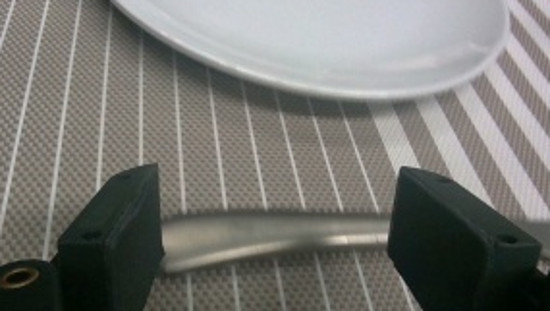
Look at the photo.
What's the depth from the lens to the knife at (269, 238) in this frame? In this image, the depth of the knife at (269, 238) is roughly 5.0 in.
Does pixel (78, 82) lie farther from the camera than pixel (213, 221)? yes
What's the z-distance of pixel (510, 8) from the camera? The distance from the camera to pixel (510, 8) comes out to 10.1 in.
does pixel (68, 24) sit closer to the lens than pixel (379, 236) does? no
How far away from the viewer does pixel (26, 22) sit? Seen from the camera, pixel (26, 22) lies at a depth of 6.3 in.
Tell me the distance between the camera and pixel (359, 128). The scene depth at pixel (359, 128) is 6.5 in.
